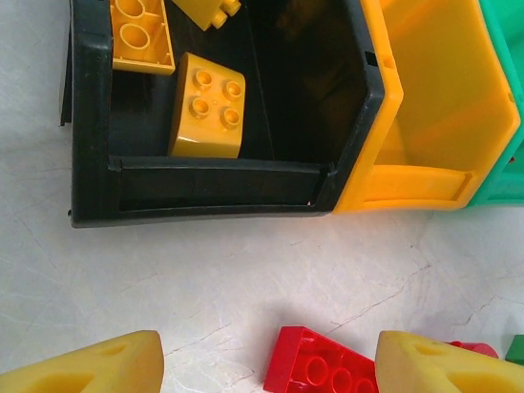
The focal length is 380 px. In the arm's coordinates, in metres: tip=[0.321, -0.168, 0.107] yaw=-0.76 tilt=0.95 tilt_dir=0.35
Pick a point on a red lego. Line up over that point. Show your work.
Red lego: pixel (313, 371)
Spot straight below the gripper: (162, 353)
Offset right in the picture ~ 0.067 m
Offset up in the picture ~ -0.008 m
Picture right, in the arm's axes = (cos(yaw), sin(yaw)) = (cos(-0.76), sin(-0.76)) = (0.725, -0.689)
Picture up, in the arm's axes = (-sin(yaw), cos(yaw)) = (0.689, 0.725)
Move = offset right * picture right + offset up * picture up = 0.067 * (0.725, -0.689) + (-0.008) * (0.689, 0.725) = (0.043, -0.052) m
Goal = tip + move = (0.321, -0.168) + (0.043, -0.052) = (0.364, -0.220) m
Length of the move = sqrt(0.043**2 + (-0.052)**2) = 0.067 m
Lined up before the move (within 0.02 m)? 0.067 >= 0.02, so no
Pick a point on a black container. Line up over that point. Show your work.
Black container: pixel (298, 42)
Spot straight below the gripper: (162, 353)
Offset right in the picture ~ 0.044 m
Offset up in the picture ~ 0.155 m
Picture right, in the arm's axes = (cos(yaw), sin(yaw)) = (cos(-0.76), sin(-0.76)) = (0.725, -0.689)
Picture up, in the arm's axes = (-sin(yaw), cos(yaw)) = (0.689, 0.725)
Move = offset right * picture right + offset up * picture up = 0.044 * (0.725, -0.689) + 0.155 * (0.689, 0.725) = (0.139, 0.082) m
Goal = tip + move = (0.321, -0.168) + (0.139, 0.082) = (0.460, -0.086) m
Length of the move = sqrt(0.139**2 + 0.082**2) = 0.161 m
Lined up before the move (within 0.02 m)? 0.161 >= 0.02, so no
